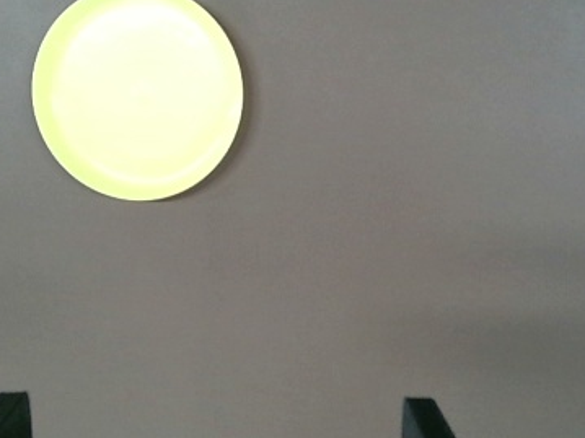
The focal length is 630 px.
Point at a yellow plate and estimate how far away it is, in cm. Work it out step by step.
Pixel: (136, 74)
Opposite edges: (33, 91), (241, 91)
Span in pixels = 241 − 33 = 208 px
Real span ≈ 18.7 cm
Depth = focal length × real span / span in pixels = 630 × 18.7 / 208 = 56.6 cm
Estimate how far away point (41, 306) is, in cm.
59.8
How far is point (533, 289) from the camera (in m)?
0.55
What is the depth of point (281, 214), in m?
0.56
